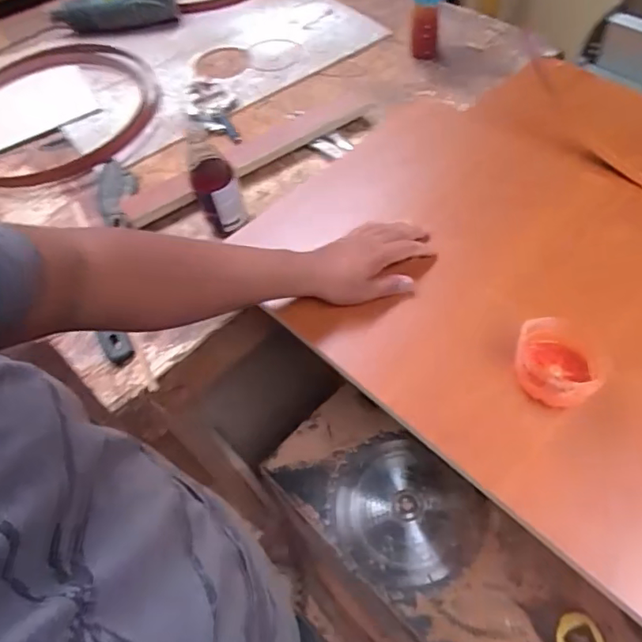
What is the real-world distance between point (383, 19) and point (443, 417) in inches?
34.91

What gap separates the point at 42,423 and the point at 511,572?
719 millimetres

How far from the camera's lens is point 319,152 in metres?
0.86

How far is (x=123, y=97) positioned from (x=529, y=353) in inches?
33.28

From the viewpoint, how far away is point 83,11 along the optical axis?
3.632ft

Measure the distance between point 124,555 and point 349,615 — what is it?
115.1 cm

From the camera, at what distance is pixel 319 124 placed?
888mm

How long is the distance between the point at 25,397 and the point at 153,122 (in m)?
0.79

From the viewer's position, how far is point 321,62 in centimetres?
102.1

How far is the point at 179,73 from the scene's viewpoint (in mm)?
1018

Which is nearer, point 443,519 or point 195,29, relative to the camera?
point 443,519

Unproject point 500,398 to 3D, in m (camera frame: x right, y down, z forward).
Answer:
(0.182, 0.076, 0.546)

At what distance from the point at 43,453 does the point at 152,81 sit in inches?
36.26

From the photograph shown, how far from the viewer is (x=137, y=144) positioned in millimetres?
941

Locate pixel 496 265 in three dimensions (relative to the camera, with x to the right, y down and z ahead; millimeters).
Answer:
(208, -67, 631)

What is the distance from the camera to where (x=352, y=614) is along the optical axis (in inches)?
50.44

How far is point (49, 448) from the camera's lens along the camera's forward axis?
0.893 ft

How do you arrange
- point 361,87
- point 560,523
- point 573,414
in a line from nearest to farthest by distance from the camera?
1. point 560,523
2. point 573,414
3. point 361,87

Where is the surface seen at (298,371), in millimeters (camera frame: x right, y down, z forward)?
(-52, 124, 1421)

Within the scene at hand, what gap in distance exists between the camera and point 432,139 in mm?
766

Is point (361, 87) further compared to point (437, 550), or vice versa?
point (361, 87)

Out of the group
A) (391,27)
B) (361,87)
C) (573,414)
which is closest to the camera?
(573,414)

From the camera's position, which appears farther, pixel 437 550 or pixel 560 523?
pixel 437 550
